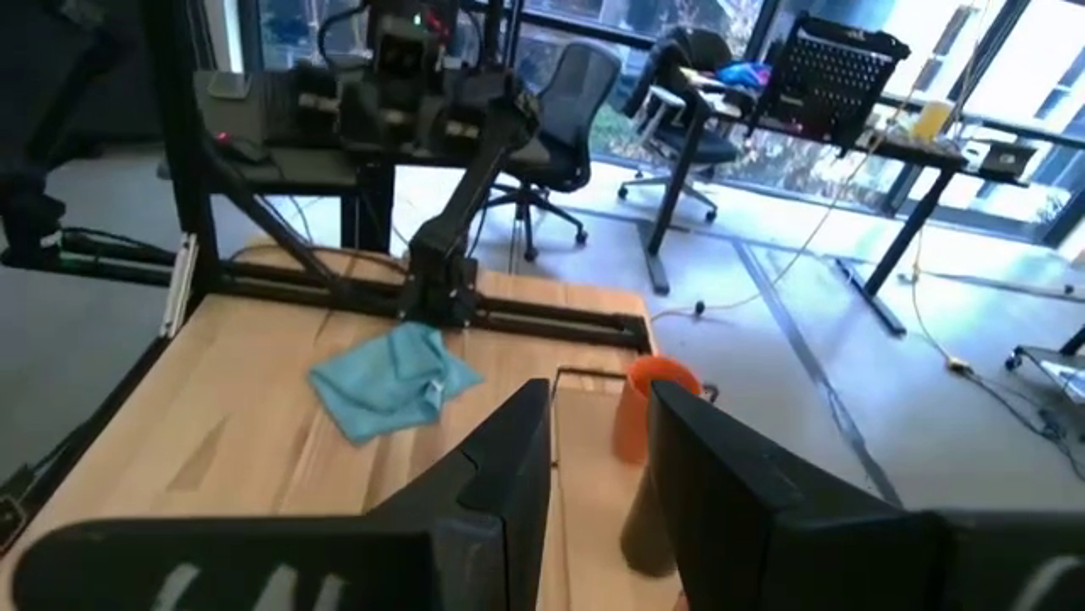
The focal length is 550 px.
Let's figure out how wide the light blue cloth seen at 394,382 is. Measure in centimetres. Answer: roughly 20.3 cm
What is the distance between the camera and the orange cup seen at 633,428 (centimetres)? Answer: roughly 56.5 cm
